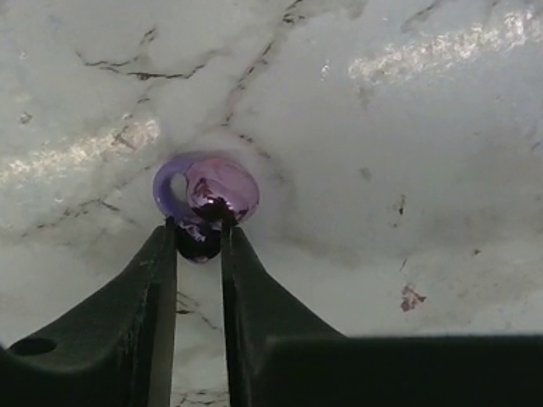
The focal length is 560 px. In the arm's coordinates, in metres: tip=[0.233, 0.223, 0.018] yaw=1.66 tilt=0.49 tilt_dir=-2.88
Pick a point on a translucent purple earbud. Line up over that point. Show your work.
Translucent purple earbud: at (222, 190)
Where the gripper would land: (201, 238)
Error right in the image ≈ 0.005 m
Error up in the image ≈ 0.015 m
Image right, in the arm's axes = (cos(yaw), sin(yaw)) = (cos(1.66), sin(1.66)) = (-0.089, 0.996)
Image up, in the arm's axes = (-sin(yaw), cos(yaw)) = (-0.996, -0.089)
Move = error right · image right + error up · image up = 0.005 · (-0.089, 0.996) + 0.015 · (-0.996, -0.089) = (-0.015, 0.004) m
Target = tip + move = (0.233, 0.223) + (-0.015, 0.004) = (0.218, 0.227) m
Distance to move = √((-0.015)² + 0.004²) = 0.016 m
Lined up to begin with (within 0.02 m)? 0.016 < 0.02, so yes
